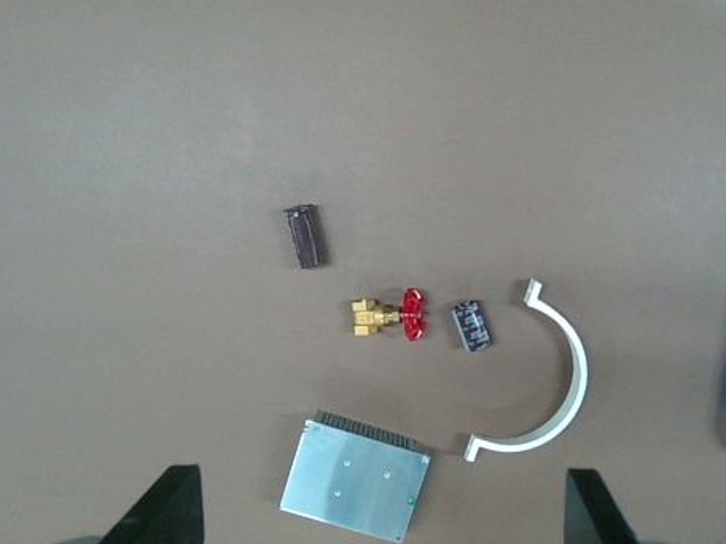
- fingertip-to-red valve at (411, 314) distance: 436mm
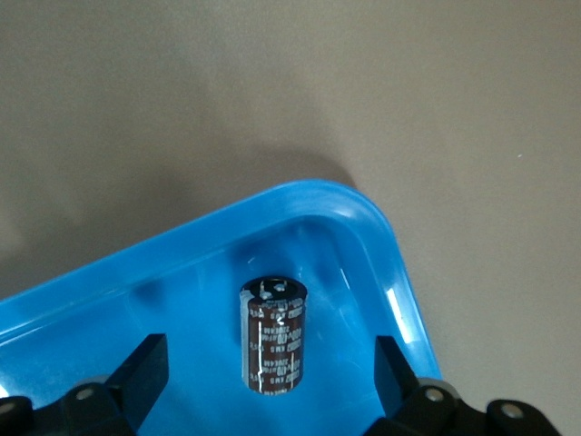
- fingertip-to-dark cylindrical capacitor at (270, 300) distance: 32mm
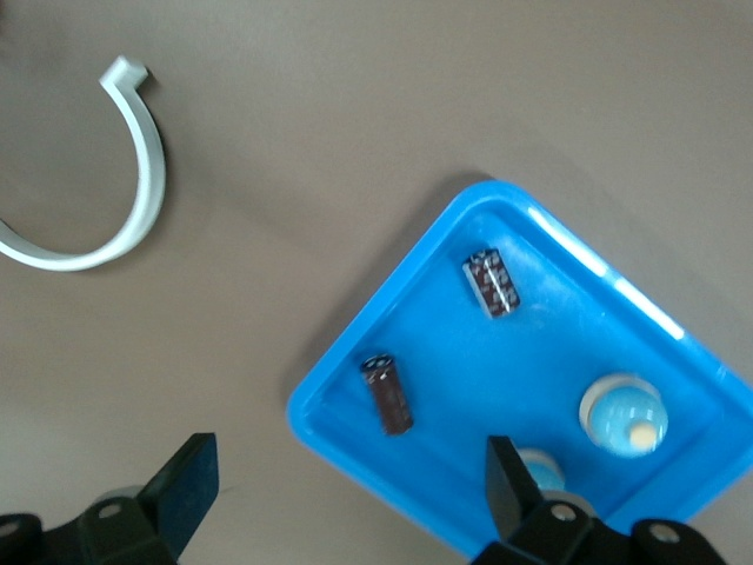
- fingertip-to-electrolytic capacitor at (485, 270) distance: 204mm
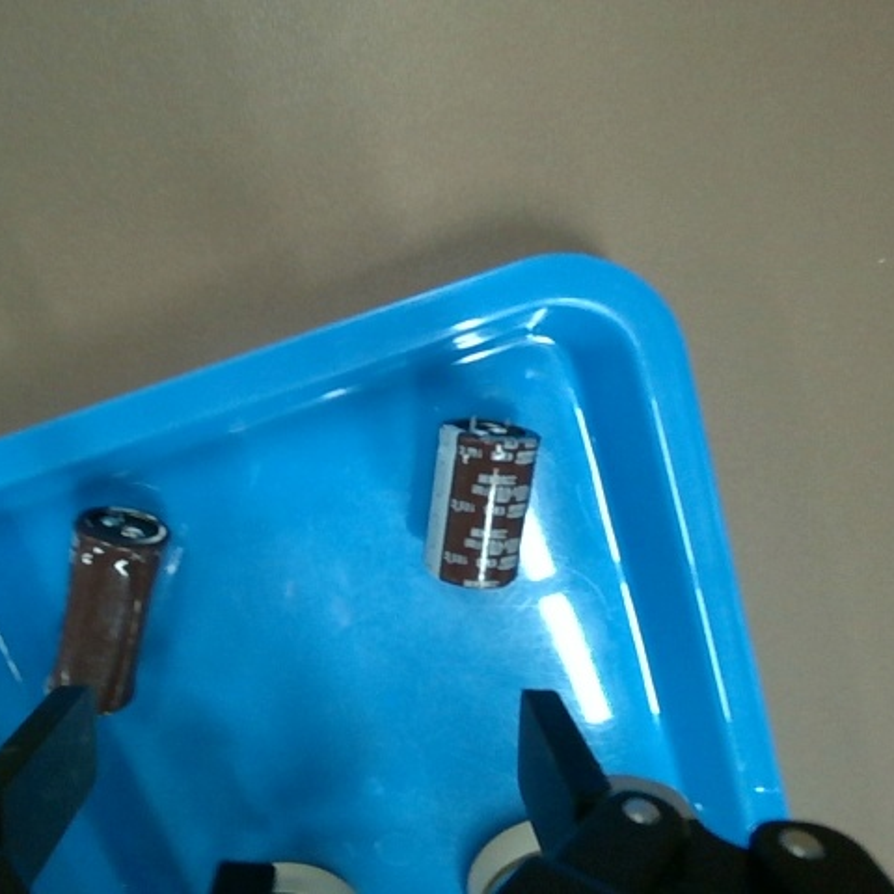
- fingertip-to-brown capacitor at (116, 541) distance: 89mm
